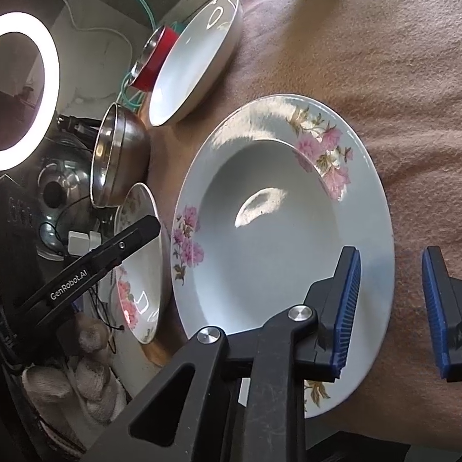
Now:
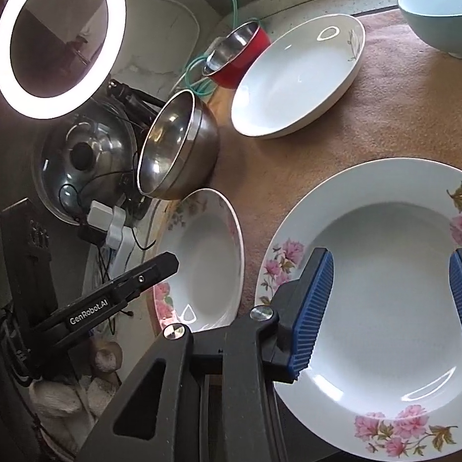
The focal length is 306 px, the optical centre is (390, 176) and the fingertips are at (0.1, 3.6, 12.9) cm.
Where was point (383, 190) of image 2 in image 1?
[242, 136]
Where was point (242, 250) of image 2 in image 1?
[160, 227]
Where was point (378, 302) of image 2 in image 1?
[261, 249]
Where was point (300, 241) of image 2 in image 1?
[193, 205]
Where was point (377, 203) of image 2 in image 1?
[240, 151]
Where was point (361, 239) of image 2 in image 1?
[238, 190]
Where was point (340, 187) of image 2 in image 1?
[214, 145]
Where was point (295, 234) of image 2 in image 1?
[189, 200]
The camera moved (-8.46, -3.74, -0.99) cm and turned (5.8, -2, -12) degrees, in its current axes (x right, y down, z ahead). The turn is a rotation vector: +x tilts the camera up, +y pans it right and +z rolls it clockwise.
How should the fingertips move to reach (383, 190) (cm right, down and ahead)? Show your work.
Match in image 1: (242, 136)
Lens distortion: too large to triangulate
Estimated depth ≈ 20.9 cm
Right of the camera = (x − centre x) × depth ÷ focal length = (383 − 390) × 20.9 ÷ 306 = -0.5 cm
Down from the camera = (y − centre y) × depth ÷ focal length = (190 − 176) × 20.9 ÷ 306 = 1.0 cm
Offset = (right, down, depth) − fingertips = (-0.5, 1.0, 20.9) − (0.1, 3.6, 12.9) = (-0.6, -2.6, 8.0) cm
Is that point where the fingertips would close? no
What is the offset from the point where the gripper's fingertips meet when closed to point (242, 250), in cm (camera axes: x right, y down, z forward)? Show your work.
Match in image 1: (160, 227)
Lens distortion: too large to triangulate
Estimated depth ≈ 22.8 cm
Right of the camera ≈ -12.3 cm
Down from the camera ≈ 6.1 cm
Offset = (right, down, depth) − fingertips = (-12.3, 6.1, 22.8) − (0.1, 3.6, 12.9) = (-12.4, 2.5, 9.9) cm
Is that point where the fingertips would close? no
